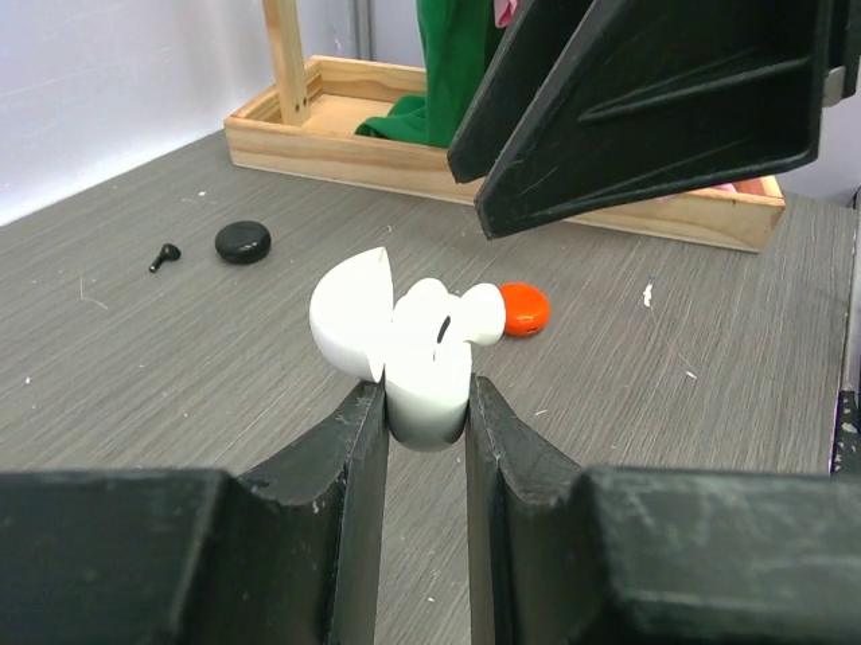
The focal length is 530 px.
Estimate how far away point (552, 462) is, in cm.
8.4
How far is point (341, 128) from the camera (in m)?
0.666
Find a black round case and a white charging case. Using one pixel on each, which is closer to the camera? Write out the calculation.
Black round case: pixel (242, 241), depth ≈ 46.6 cm
White charging case: pixel (425, 383), depth ≈ 11.7 cm
Comparison: 11.7 < 46.6
Answer: white charging case
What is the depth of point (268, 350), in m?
0.397
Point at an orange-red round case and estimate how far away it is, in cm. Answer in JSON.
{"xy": [522, 309], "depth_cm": 40.8}
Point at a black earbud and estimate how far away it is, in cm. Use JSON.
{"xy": [164, 255], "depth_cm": 46.8}
